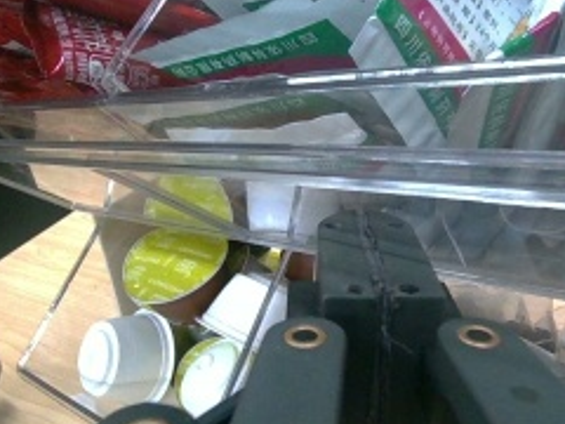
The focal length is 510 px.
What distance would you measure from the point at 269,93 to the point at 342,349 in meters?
0.056

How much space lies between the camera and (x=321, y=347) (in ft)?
0.224

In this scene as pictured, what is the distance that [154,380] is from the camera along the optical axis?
0.860 ft

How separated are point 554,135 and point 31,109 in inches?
5.81

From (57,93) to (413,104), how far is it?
0.102m

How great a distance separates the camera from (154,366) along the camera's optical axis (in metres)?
0.263

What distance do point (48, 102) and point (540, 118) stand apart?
0.440 ft

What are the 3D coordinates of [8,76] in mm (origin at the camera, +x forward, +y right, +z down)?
(168, -86, -43)

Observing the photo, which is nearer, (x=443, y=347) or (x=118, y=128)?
(x=443, y=347)

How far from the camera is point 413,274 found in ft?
0.278

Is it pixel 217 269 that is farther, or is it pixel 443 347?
pixel 217 269

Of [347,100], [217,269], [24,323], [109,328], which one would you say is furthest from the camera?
[24,323]

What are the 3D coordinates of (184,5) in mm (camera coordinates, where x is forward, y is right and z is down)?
(162, -30, -64)

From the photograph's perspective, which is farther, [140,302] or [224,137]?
[140,302]

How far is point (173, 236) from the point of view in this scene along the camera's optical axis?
0.267 m

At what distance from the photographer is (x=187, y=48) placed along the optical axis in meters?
0.138

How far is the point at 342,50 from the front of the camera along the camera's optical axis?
12.1 cm

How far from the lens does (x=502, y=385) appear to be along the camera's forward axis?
59 mm

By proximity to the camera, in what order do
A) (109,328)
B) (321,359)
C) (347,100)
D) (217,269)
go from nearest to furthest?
1. (321,359)
2. (347,100)
3. (217,269)
4. (109,328)

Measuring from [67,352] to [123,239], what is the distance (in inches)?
2.57

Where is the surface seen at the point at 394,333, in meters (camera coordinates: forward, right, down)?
(0.078, 0.017, 0.019)

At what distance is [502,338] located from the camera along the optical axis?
6.9 cm

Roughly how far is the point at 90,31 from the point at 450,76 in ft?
0.358
